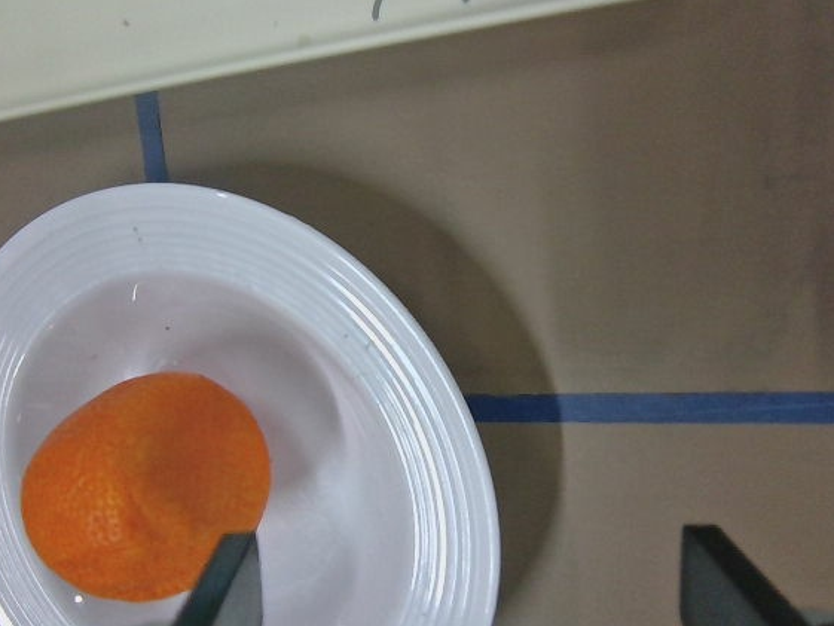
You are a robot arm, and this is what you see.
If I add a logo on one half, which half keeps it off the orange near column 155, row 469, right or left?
Right

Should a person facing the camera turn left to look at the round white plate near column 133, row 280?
No

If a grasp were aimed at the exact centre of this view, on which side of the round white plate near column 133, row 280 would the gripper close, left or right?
Right

